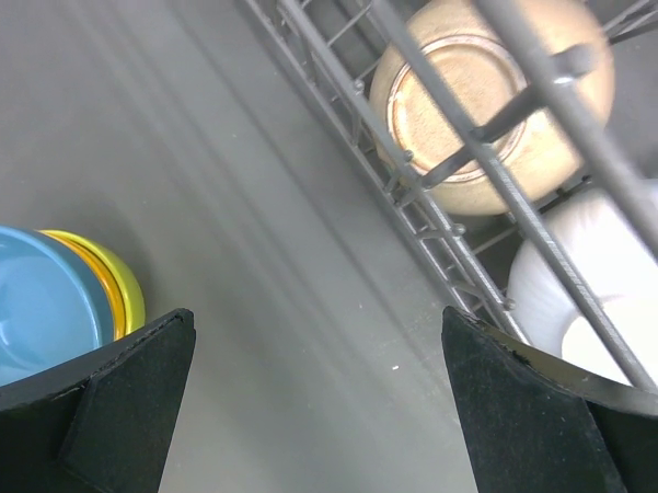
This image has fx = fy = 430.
Distance between end-effector fingertips and the beige bowl @ (464, 49)? (Unit: inches) Leave out the unit. -> 4.7
What is the projected distance from the fingertips to the white bowl @ (603, 247) along the approach direction? (Unit: inches) Leave out the unit. -> 1.6
If the end effector travels 2 in straight along where it's pointed, does it stop short of the yellow-green bowl @ (134, 300)? True or false? -> True
In this wrist-cam shot, is the yellow-green bowl @ (134, 300) on the left or the right side of the fingers? -> left
